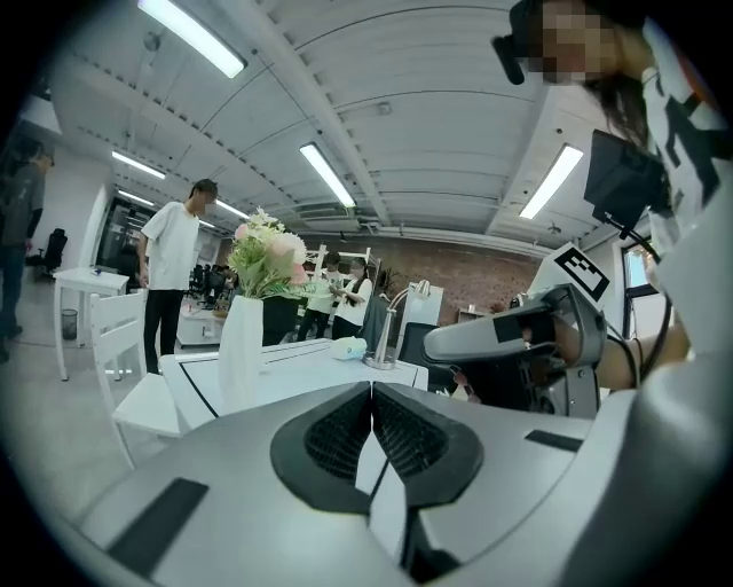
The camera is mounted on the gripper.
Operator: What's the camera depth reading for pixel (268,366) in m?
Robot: 0.46
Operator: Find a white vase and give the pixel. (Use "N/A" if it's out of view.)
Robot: (238,350)
